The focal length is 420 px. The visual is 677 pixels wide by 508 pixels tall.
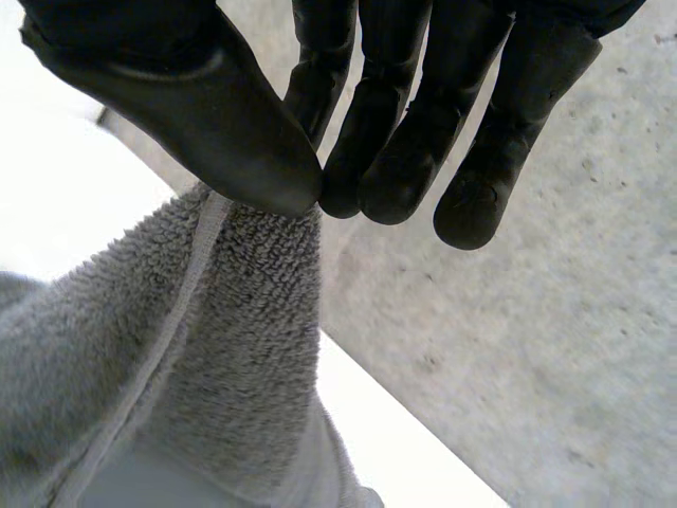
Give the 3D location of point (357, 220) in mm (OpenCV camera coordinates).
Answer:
(33, -45, 631)

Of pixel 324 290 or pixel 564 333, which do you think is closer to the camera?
pixel 564 333

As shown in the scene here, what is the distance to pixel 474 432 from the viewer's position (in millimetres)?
556

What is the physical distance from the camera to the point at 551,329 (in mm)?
525

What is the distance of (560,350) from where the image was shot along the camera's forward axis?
1.705 feet

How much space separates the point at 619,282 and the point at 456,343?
210 millimetres

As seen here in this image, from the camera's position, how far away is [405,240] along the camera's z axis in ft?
1.969

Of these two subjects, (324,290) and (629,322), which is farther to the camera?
(324,290)

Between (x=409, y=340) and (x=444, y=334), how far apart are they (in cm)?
5.0

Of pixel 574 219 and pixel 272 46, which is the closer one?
pixel 574 219

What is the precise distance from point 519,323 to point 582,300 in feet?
0.258

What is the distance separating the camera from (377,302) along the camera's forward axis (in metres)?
0.613

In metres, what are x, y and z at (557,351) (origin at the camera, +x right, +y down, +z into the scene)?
(0.281, 0.128, 0.521)

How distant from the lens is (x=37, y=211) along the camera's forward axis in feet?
1.478

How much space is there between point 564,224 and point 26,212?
622 millimetres

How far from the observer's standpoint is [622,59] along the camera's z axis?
0.505m

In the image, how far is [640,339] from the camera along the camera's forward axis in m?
0.488
